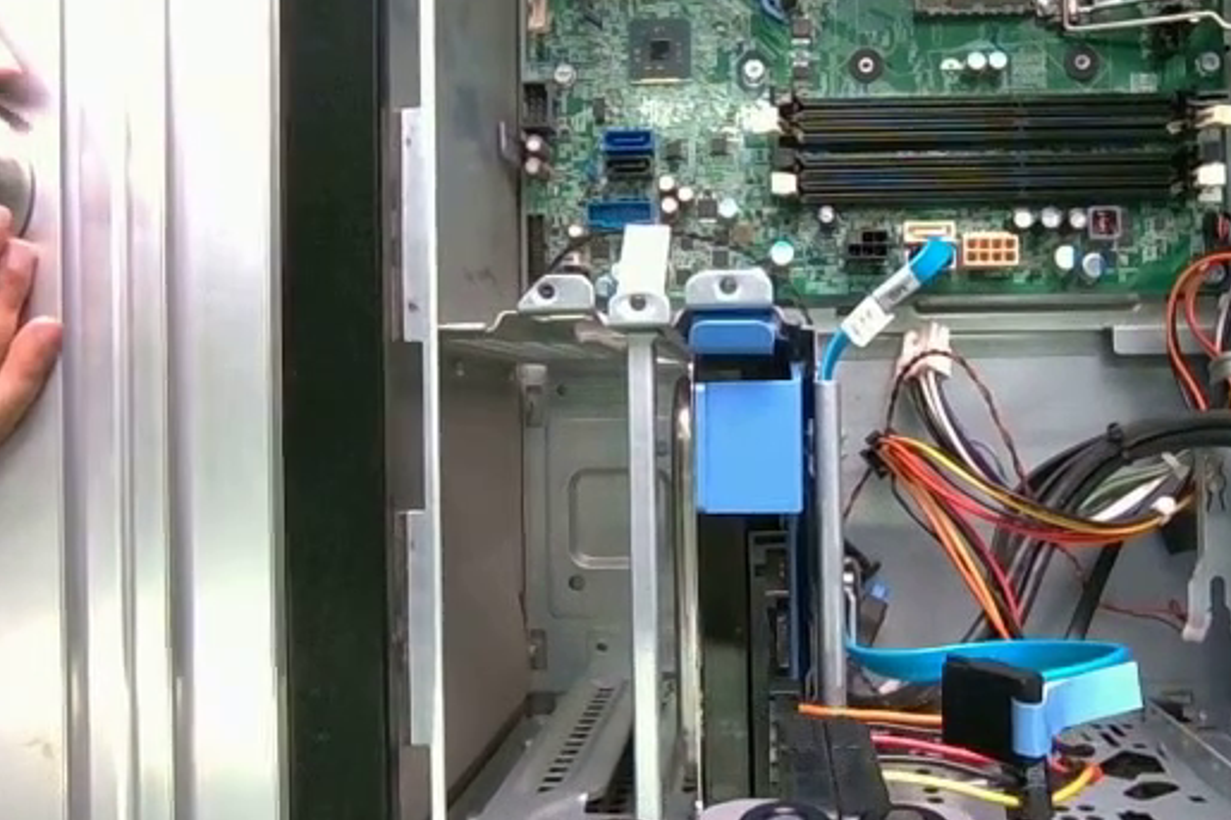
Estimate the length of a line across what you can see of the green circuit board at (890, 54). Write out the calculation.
Actual size ≈ 24.3 cm
Endpoints: (529, 54), (1225, 54)
Apparent size = 1225 − 529 = 696 px
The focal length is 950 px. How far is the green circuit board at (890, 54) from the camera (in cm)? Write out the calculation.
Depth = focal length × actual size ÷ apparent size = 950 × 24.3 ÷ 696 = 33.2 cm
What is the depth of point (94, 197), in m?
0.350
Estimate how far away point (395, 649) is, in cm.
17.6
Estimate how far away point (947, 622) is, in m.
0.341
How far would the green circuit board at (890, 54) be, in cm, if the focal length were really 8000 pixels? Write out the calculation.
Depth = focal length × actual size ÷ apparent size = 8000 × 24.3 ÷ 696 = 279.3 cm
